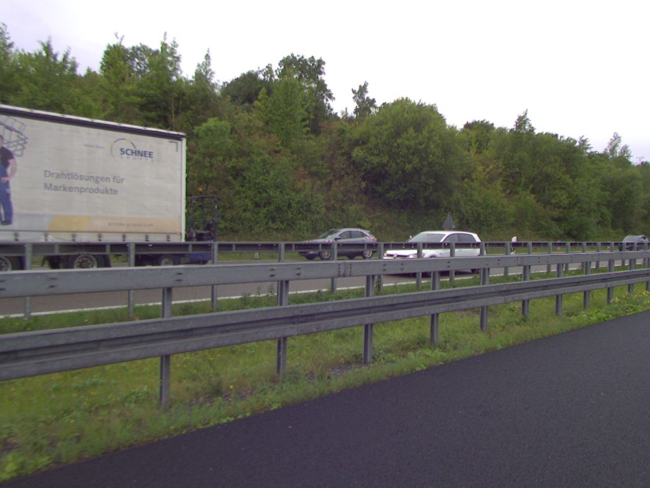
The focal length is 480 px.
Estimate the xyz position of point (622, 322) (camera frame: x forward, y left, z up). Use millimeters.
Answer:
(8253, -5150, -1305)

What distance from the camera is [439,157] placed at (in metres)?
38.4

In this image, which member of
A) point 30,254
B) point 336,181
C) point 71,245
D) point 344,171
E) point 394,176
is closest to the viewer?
point 30,254

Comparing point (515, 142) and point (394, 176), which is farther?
point (515, 142)

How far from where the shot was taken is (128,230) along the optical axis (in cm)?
1288

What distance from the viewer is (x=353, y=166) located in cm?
3985

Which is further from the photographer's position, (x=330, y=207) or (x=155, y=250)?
(x=330, y=207)

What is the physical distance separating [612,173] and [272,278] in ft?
252

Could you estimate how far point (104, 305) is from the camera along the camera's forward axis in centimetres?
839

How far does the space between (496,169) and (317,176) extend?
25167 mm

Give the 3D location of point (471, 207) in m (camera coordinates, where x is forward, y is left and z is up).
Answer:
(43.98, -13.50, 3.24)

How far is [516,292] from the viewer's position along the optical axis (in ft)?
25.3

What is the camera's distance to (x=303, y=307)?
29.3 feet

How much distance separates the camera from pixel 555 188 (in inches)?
2126

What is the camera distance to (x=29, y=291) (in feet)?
12.2

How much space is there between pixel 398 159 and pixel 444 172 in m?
7.11

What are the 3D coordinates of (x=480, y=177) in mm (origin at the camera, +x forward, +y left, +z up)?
(52578, -17114, 6985)

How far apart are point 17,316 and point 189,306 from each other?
236cm

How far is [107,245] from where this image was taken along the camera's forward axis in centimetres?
733

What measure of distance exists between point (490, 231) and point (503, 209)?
2.94 m

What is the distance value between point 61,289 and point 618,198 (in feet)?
252

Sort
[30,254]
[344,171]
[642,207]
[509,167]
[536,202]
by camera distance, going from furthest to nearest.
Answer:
[642,207] > [509,167] > [536,202] > [344,171] > [30,254]

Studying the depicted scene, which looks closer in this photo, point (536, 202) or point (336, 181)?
point (336, 181)
